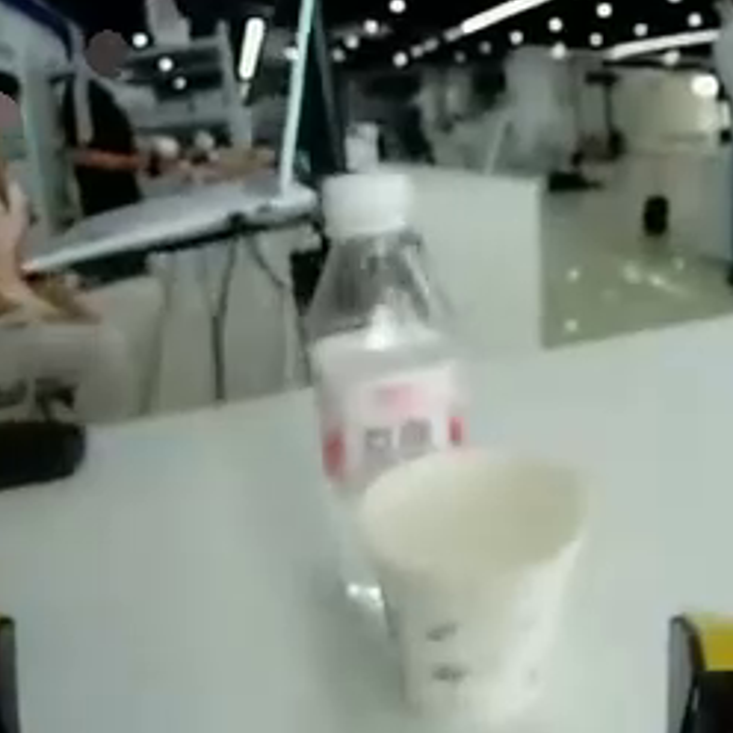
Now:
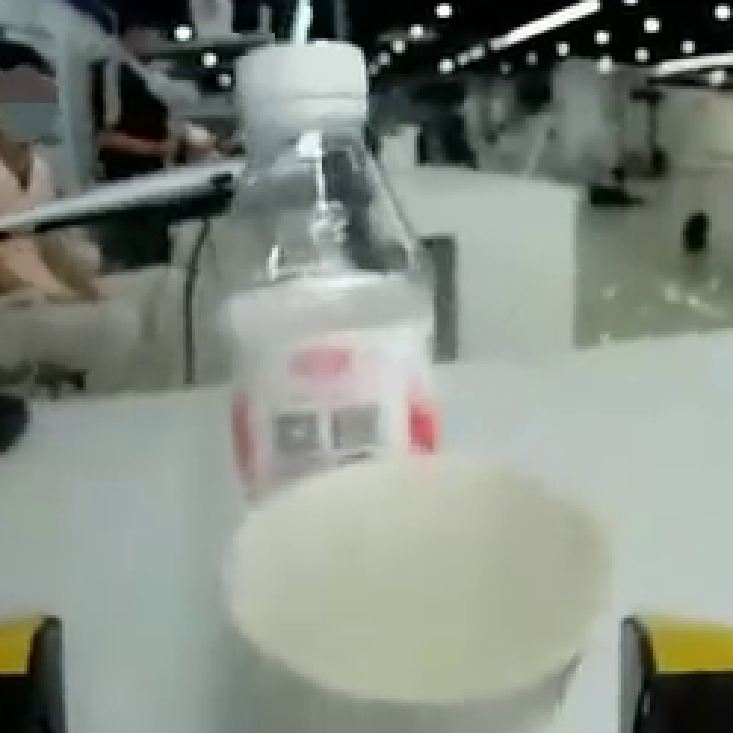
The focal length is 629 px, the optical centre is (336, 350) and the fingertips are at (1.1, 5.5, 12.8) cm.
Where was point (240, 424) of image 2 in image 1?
[333, 439]
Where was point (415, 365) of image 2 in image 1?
[452, 389]
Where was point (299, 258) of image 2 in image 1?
[375, 321]
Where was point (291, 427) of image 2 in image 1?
[374, 438]
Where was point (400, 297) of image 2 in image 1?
[446, 343]
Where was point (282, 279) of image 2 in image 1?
[363, 336]
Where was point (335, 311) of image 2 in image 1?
[402, 357]
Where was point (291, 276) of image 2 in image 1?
[369, 334]
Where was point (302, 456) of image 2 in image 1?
[382, 458]
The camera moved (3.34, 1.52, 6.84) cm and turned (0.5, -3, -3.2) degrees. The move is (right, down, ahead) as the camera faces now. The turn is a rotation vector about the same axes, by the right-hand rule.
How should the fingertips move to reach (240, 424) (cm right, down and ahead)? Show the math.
In image 1: (333, 439)
Lens distortion: small
With the camera's turn undone = (333, 439) rotated by (-0.5, 3, 3.2) degrees = (361, 445)
Disparity in x = 361 - 240 = 121 px
Pixels from centre = 361 - 336 = 25 px
Depth = (focal length * move right - pixels from centre * move ahead) / disparity = (629 * 3.34 - 25 * 6.84) / 121 = (2100.86 - 171) / 121 = 1929.86 / 121 = 15.9 cm
Right of the camera = (x - centre x) * depth / focal length = (240 - 336) * 15.9 / 629 = -2.4 cm
Down from the camera = (y - centre y) * depth / focal length = (424 - 350) * 15.9 / 629 = 1.9 cm
From the fingertips = (right, down, depth) - fingertips = (-2.4, 1.9, 15.9) - (1.1, 5.5, 12.8) = (-3.5, -3.6, 3.1) cm
Is that point where the fingertips would close? no
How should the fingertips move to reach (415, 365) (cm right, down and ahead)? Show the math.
In image 1: (452, 389)
Lens distortion: small
With the camera's turn undone = (452, 389) rotated by (-0.5, 3, 3.2) degrees = (484, 402)
Disparity in x = 484 - 415 = 69 px
Pixels from centre = 484 - 336 = 148 px
Depth = (focal length * move right - pixels from centre * move ahead) / disparity = (629 * 3.34 - 148 * 6.84) / 69 = (2100.86 - 1012.32) / 69 = 1088.54 / 69 = 15.8 cm
Right of the camera = (x - centre x) * depth / focal length = (415 - 336) * 15.8 / 629 = 2.0 cm
Down from the camera = (y - centre y) * depth / focal length = (365 - 350) * 15.8 / 629 = 0.4 cm
From the fingertips = (right, down, depth) - fingertips = (2.0, 0.4, 15.8) - (1.1, 5.5, 12.8) = (0.9, -5.1, 3.0) cm
Is that point where the fingertips would close? no
